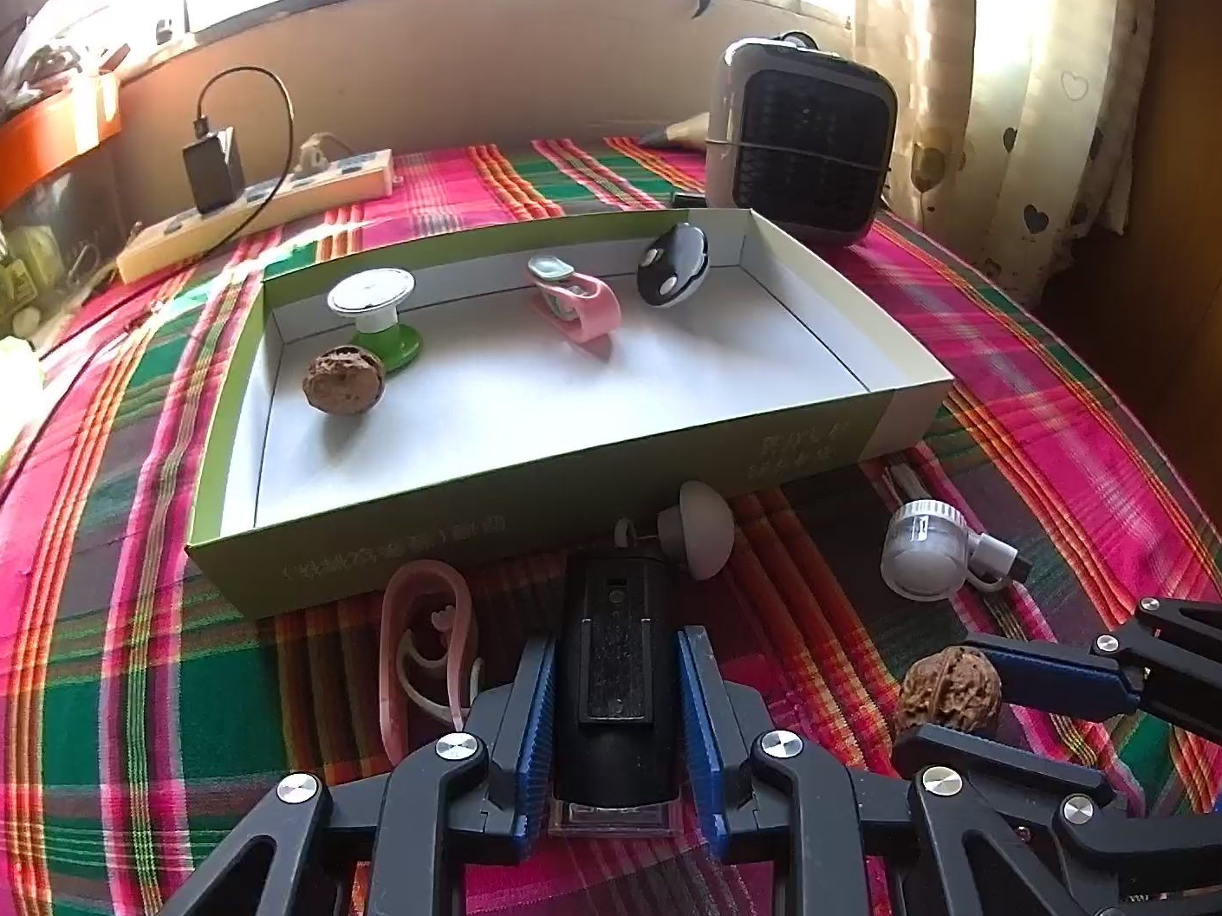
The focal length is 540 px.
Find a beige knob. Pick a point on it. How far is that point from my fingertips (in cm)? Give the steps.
Where the fingertips would meet: at (613, 646), depth ≈ 13.1 cm
Beige knob: at (698, 525), depth ≈ 13.1 cm
Ahead = object depth - fingertip depth = 13.1 - 13.1 = 0.0 cm
Right of the fingertips ≈ 2.1 cm
Down from the fingertips ≈ -3.0 cm
Total distance = √(ahead² + right² + down²) = √(0.0² + 2.1² + (-3.0)²) = 3.7 cm
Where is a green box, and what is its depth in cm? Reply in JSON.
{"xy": [529, 482], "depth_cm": 12.3}
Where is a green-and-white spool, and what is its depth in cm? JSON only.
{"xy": [374, 304], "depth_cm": 16.8}
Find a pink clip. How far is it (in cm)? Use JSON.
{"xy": [578, 306], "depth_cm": 19.4}
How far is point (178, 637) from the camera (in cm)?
11.9
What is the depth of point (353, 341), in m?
0.19
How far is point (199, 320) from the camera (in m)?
0.23
